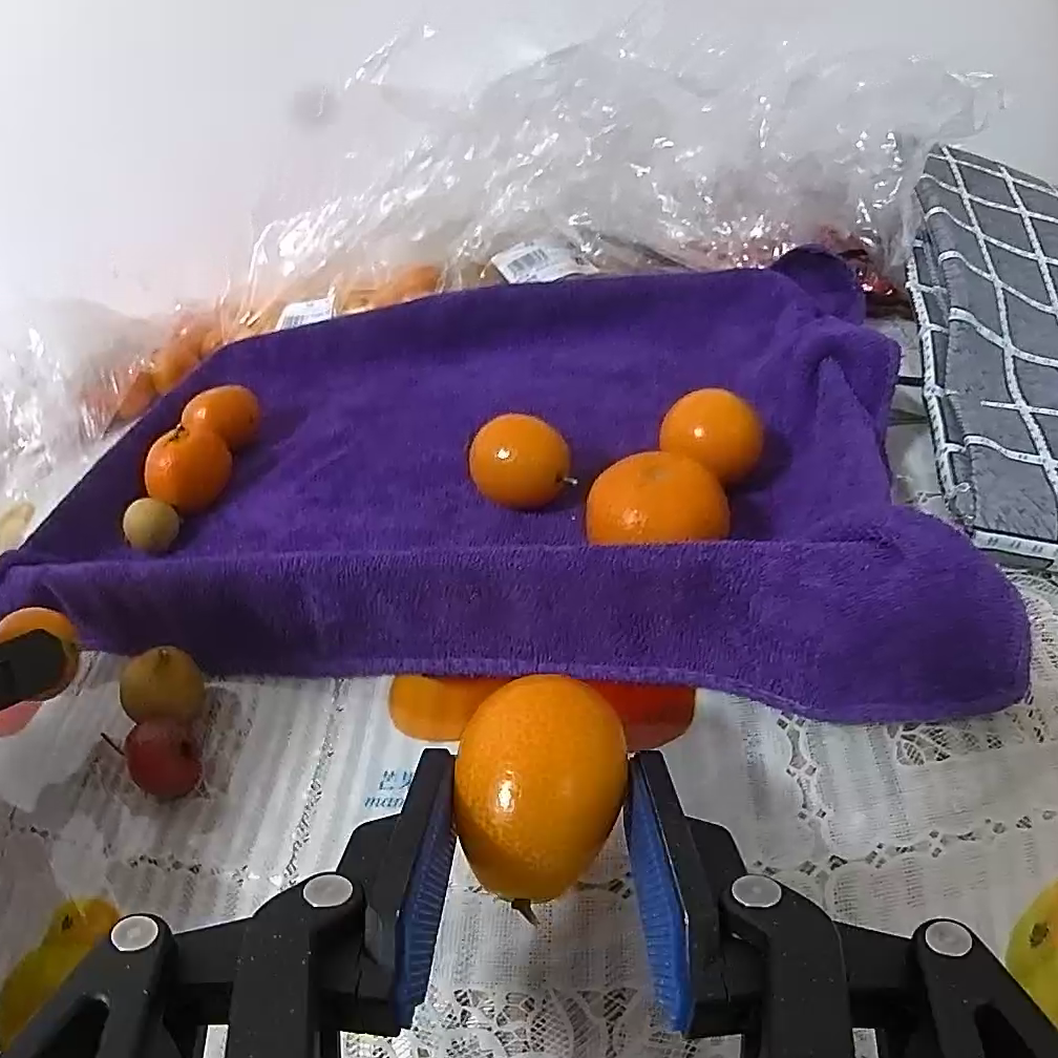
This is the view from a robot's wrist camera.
**Question:** How wide must the gripper open to fit around the orange at [543, 749], in centimeters? Roughly is fine.
**Answer:** 3 centimetres

**Question:** Determine the length of the orange at [543, 749]. Use centimeters. Roughly is fine.
**Answer:** 4 centimetres

**Question:** Which has the larger depth value, the orange at [543, 749] or the purple towel?
**Answer:** The purple towel

